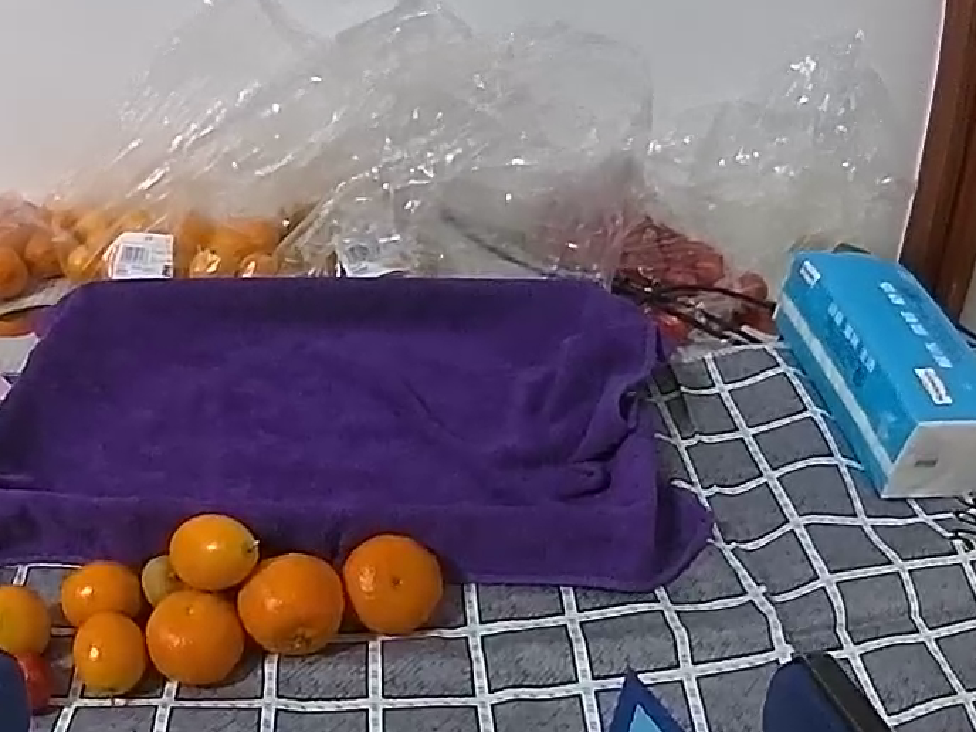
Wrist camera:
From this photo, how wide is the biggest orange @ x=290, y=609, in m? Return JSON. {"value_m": 0.043}
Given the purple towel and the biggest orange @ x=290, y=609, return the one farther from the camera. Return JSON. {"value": "purple towel"}
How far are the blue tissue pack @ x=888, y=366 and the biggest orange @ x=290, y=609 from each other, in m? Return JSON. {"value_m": 0.318}
